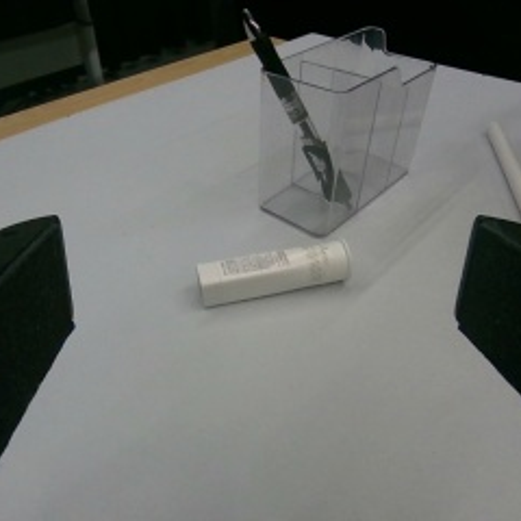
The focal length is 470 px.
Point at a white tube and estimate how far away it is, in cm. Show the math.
Position in the image: (252, 276)
Endpoints: (199, 286), (349, 258)
Apparent size = sqrt((349 - 199)**2 + (286 - 258)**2) = 153 px
Actual size ~ 8.8 cm
Depth = focal length * actual size / apparent size = 470 * 8.8 / 153 = 27.0 cm
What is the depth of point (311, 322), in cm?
26.5
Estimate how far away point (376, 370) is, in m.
0.24
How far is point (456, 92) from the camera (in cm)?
51.7
